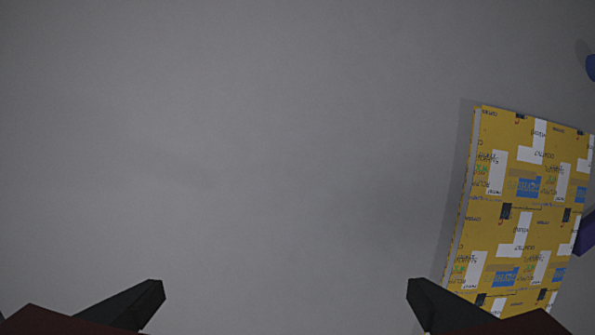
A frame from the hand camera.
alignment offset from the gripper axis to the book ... 170 mm to the right, 8 mm up
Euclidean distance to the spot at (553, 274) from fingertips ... 250 mm
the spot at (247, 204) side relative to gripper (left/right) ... left
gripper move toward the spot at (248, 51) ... 29 mm to the left, 117 mm up, 94 mm forward
